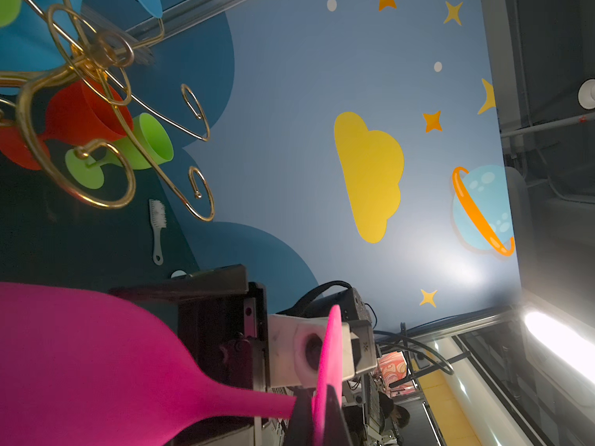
1. Figure out whether the point at (268, 344) or the point at (213, 170) is nearer the camera.
The point at (268, 344)
2. Along the viewing direction, how far away is the point at (269, 58)?
Roughly 73.3 cm
3. How much distance separates the camera from the point at (290, 413)?
Roughly 9.4 cm
4. What depth does the camera see the point at (29, 131) at?
Roughly 12.6 cm
5. Can you tell if the point at (332, 141) is more than 50 cm away from the camera? Yes or no?
Yes
6. Depth of the point at (445, 31) from the viewer?
Roughly 67.9 cm
7. Straight-line distance, the point at (269, 58) to the point at (445, 31)?
Roughly 45.4 cm
